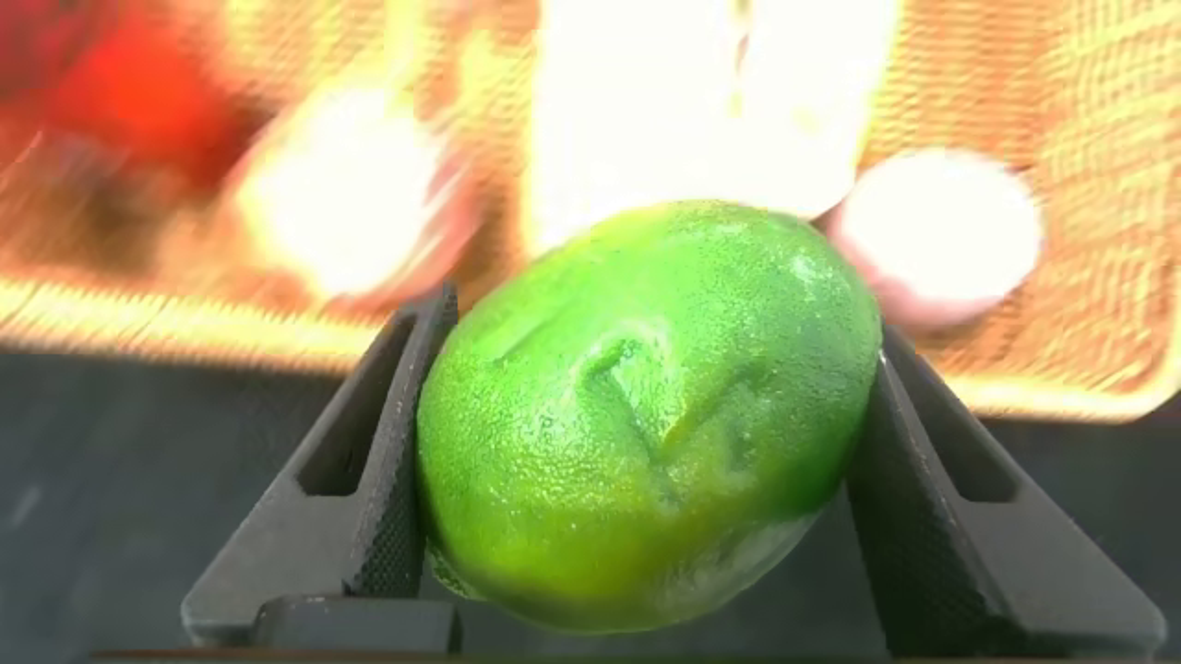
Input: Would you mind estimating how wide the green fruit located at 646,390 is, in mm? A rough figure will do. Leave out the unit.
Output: 65
